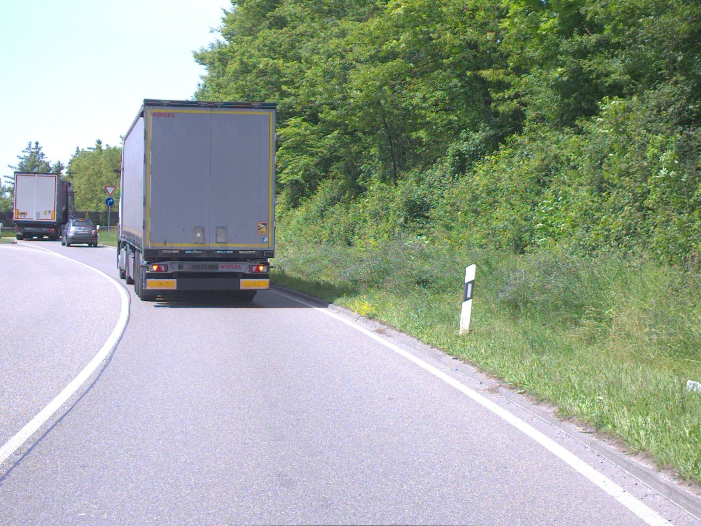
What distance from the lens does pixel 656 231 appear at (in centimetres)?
2257

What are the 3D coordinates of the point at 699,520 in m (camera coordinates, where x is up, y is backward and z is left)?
(-1.35, -7.92, -1.84)

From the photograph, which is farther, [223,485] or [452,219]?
[452,219]

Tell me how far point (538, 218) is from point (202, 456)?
20.6 meters

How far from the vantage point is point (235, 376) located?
1553cm

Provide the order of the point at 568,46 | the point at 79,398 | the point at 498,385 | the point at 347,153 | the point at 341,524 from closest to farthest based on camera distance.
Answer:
the point at 341,524 < the point at 79,398 < the point at 498,385 < the point at 568,46 < the point at 347,153

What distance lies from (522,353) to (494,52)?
22925mm

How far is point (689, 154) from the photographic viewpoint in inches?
830

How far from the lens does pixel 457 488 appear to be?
8.99 m

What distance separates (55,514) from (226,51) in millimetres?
67361

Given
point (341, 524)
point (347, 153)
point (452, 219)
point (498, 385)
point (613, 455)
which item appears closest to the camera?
point (341, 524)

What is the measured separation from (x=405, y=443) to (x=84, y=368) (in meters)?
6.48

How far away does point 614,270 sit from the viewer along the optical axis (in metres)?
20.9

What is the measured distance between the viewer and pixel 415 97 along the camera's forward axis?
1759 inches

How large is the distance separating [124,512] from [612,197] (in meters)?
18.5

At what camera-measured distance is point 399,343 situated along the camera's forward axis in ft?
66.2

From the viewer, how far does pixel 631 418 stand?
34.9 ft

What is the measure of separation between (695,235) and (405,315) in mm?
4573

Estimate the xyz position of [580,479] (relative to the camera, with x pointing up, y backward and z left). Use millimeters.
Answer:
(-1329, -9275, -1419)

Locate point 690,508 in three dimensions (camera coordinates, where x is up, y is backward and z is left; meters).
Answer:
(-1.32, -8.14, -1.84)

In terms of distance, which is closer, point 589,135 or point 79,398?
point 79,398

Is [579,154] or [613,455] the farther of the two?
[579,154]

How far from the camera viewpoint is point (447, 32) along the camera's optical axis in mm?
35923
